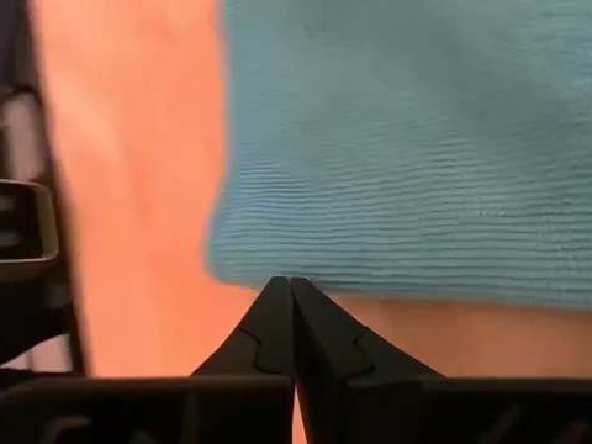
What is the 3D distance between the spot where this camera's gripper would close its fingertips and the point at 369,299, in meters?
0.028

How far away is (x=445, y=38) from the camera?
0.113 metres

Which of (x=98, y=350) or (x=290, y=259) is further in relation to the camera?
(x=98, y=350)

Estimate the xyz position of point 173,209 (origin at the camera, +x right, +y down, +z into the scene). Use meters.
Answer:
(-0.053, -0.006, 0.170)

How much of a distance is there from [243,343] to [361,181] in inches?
2.75

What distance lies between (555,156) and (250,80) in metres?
0.099

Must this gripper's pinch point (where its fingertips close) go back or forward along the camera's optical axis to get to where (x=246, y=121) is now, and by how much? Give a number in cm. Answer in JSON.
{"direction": "forward", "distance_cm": 3.8}

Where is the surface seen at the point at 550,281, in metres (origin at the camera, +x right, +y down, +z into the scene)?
(0.058, 0.014, 0.096)

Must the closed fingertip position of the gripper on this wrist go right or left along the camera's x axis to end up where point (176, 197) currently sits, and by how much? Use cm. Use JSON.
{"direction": "left", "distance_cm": 5.2}

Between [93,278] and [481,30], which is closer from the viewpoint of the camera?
[481,30]

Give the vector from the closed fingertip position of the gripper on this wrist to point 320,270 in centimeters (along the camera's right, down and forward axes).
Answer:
(0.7, -0.4, 1.3)

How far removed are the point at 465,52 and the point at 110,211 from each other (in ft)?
0.540

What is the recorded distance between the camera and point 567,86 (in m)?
0.096

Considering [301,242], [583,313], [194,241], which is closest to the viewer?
[583,313]

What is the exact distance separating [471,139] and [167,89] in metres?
0.129

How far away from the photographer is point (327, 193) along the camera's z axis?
127 mm

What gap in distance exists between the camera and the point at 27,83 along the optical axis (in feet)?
0.786

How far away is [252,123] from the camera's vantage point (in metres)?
0.146

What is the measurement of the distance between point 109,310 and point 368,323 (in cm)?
13.1

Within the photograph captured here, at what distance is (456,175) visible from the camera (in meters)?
0.110

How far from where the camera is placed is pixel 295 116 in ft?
0.452

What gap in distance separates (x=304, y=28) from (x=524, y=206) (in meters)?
0.089

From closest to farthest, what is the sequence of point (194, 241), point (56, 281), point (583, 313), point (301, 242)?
point (583, 313)
point (301, 242)
point (194, 241)
point (56, 281)

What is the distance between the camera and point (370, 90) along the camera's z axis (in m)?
0.125

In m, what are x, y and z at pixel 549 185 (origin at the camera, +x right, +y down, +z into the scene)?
(0.059, -0.008, 0.099)

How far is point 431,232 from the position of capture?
0.110 metres

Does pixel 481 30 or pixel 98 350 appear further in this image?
pixel 98 350
